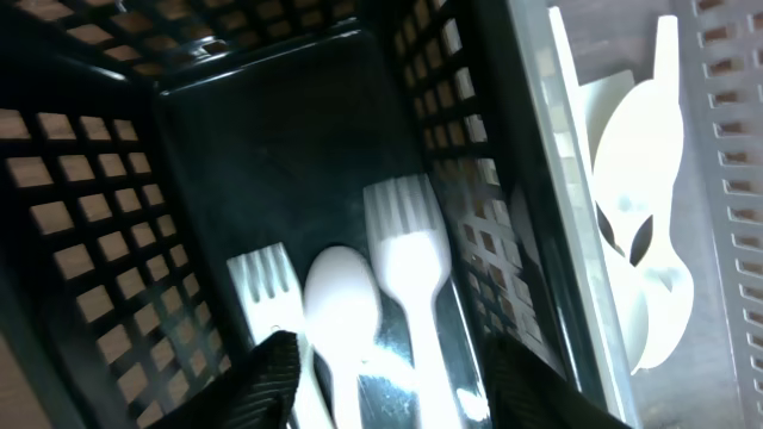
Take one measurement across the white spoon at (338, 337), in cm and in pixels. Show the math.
Physical span ≈ 2.8 cm
Opposite edges: (308, 337), (373, 337)
Apparent span = 373 − 308 = 65 px
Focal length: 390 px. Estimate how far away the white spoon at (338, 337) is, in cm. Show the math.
Depth = focal length × physical span / apparent span = 390 × 2.8 / 65 = 16.8 cm
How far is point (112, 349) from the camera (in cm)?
10.3
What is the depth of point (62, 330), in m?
0.091
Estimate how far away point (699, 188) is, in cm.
18.2
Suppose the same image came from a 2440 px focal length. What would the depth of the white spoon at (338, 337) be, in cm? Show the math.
Depth = focal length × physical span / apparent span = 2440 × 2.8 / 65 = 105.1 cm
